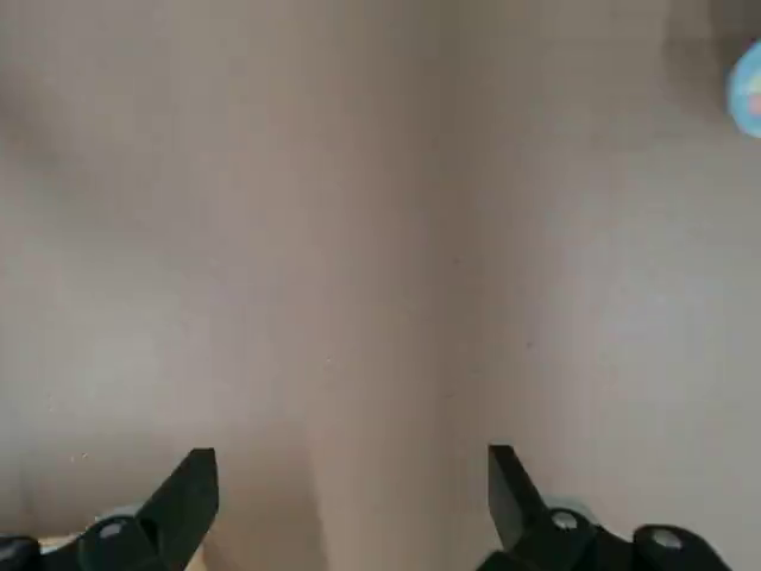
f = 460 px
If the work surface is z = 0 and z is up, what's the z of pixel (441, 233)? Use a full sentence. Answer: Measured up from the work surface, pixel (441, 233) is at 0 millimetres.
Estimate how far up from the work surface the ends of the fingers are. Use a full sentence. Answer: To bring its tips level with the work surface, the hand must descend 276 millimetres.
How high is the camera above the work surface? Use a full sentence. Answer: The lens's height over the work surface is 415 millimetres.
